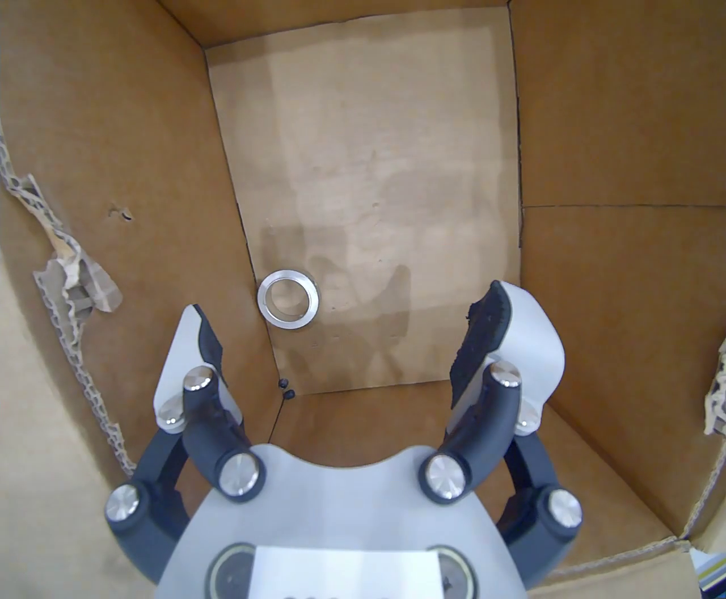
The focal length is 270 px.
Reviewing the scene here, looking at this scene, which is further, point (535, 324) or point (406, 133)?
point (406, 133)

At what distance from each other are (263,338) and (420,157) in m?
0.187

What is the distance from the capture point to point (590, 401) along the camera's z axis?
15.6cm

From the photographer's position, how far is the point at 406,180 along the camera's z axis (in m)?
0.201

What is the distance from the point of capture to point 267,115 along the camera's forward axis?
19.0 centimetres

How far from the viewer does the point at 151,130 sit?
119 millimetres

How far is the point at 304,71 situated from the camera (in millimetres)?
181

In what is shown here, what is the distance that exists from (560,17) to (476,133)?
7.5 cm

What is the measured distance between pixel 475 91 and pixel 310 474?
9.45 inches

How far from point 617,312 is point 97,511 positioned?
0.239 meters

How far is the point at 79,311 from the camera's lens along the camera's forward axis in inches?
3.15

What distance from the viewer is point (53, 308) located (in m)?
0.073

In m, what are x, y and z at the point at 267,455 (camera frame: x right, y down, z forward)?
(-0.021, 0.041, 0.067)

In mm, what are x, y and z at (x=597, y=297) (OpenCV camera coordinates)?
(140, 5, 146)

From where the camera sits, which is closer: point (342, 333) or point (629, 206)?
point (629, 206)

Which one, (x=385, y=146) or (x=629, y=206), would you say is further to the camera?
(x=385, y=146)

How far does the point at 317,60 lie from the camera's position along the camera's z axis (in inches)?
7.06

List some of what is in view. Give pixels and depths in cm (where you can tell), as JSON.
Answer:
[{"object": "metal ring", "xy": [288, 299]}, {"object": "box", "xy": [595, 142], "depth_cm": 13.0}]
